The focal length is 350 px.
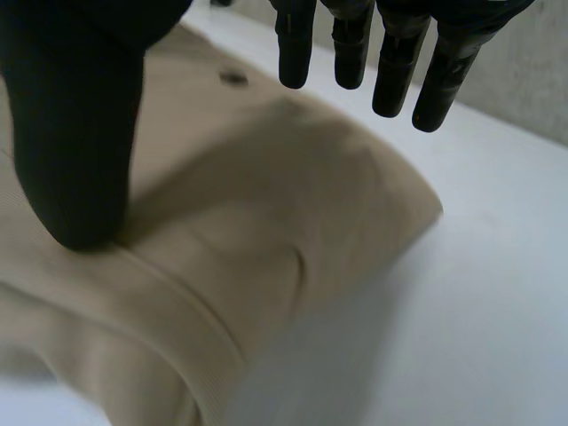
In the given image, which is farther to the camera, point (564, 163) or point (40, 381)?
point (564, 163)

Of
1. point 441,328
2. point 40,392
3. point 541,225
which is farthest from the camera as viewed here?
point 541,225

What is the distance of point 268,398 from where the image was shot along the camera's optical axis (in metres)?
0.26

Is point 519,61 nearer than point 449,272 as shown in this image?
No

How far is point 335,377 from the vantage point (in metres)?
0.28

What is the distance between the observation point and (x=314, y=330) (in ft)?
0.97

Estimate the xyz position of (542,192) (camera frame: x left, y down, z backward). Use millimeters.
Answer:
(-331, -23, -437)

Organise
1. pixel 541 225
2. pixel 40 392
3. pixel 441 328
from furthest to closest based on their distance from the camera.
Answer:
pixel 541 225, pixel 441 328, pixel 40 392

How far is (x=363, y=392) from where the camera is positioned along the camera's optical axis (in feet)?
0.89

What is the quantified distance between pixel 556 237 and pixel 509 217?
0.05m

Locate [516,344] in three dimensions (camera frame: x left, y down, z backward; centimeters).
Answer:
(-21.1, 12.0, -30.9)

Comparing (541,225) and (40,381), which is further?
(541,225)

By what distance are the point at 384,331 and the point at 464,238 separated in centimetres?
15.4

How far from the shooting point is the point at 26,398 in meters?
0.24

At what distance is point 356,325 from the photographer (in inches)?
11.97

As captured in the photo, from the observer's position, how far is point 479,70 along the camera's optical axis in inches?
21.21

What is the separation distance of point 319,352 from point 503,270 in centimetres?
21.9

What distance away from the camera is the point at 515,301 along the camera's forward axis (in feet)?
1.10

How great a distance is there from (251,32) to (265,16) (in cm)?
7.4

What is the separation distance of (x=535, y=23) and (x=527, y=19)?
0.01 meters

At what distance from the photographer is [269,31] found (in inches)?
29.13

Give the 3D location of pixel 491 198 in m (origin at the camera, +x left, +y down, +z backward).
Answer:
(-0.257, -0.014, -0.424)
